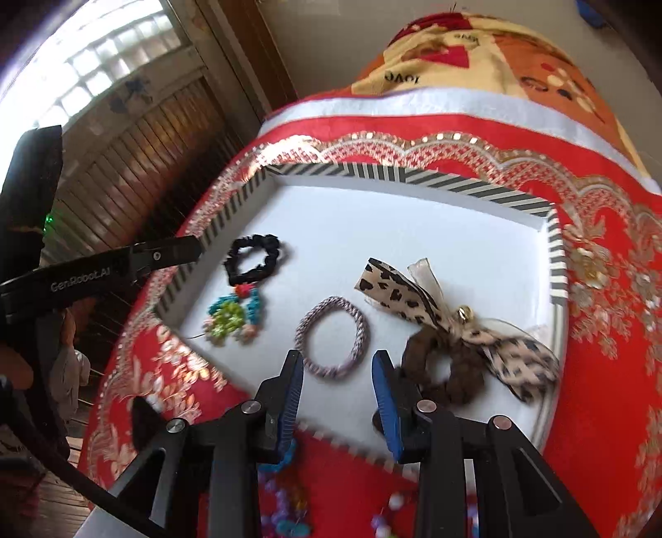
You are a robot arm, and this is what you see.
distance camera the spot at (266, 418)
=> 7.2 cm
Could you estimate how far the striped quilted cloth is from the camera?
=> not found
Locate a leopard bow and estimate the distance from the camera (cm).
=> (451, 331), 14.6 cm
